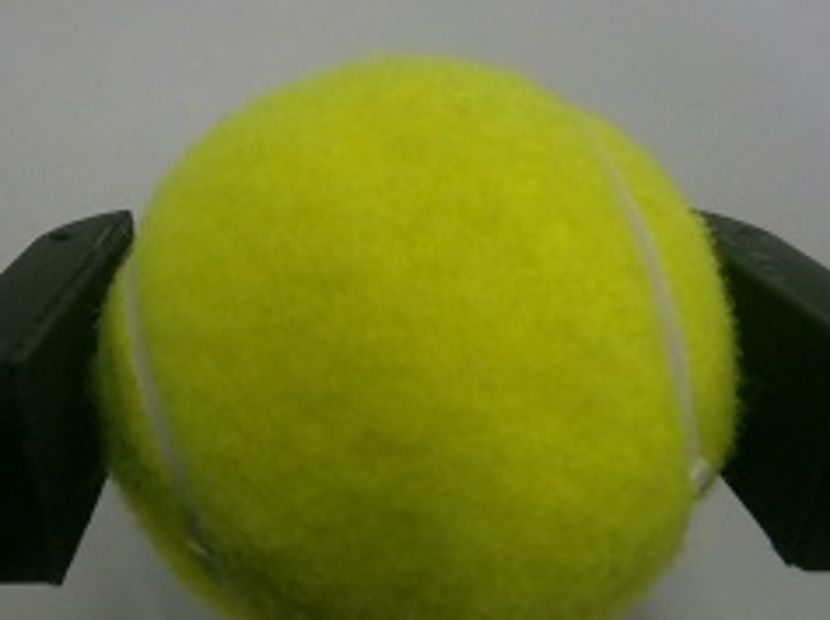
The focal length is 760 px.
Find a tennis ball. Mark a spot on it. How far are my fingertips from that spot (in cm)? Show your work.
Where the fingertips would meet: pixel (402, 320), depth ≈ 11.2 cm
Tennis ball: pixel (418, 352), depth ≈ 6.4 cm
Ahead = object depth − fingertip depth = 6.4 − 11.2 = -4.8 cm
Right of the fingertips ≈ -0.2 cm
Down from the fingertips ≈ 0.0 cm
Straight-line distance = √(ahead² + right² + down²) = √((-4.8)² + (-0.2)² + 0.0²) = 4.8 cm
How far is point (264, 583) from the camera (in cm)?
6.8
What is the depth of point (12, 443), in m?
0.07
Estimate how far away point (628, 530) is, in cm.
6.6
